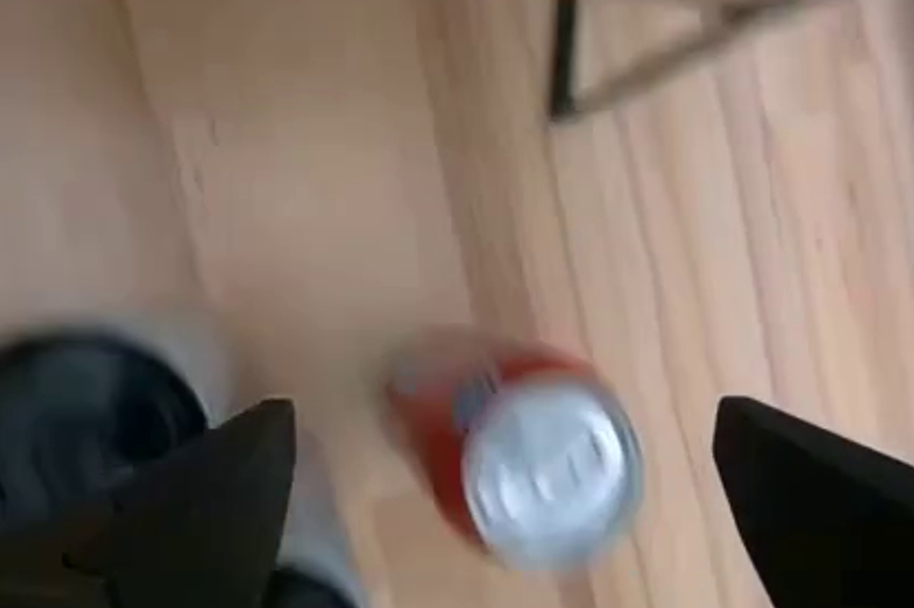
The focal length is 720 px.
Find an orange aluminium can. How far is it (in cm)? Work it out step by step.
Position in the image: (507, 410)
Opposite edges: (429, 486), (611, 395)
Apparent size = √((611 - 429)² + (486 - 395)²) = 203 px
Real size ≈ 5.9 cm
Distance from the camera = focal length · real size / apparent size = 720 · 5.9 / 203 = 20.9 cm
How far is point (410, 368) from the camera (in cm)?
31.6
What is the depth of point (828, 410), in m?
0.37
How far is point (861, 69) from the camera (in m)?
0.37
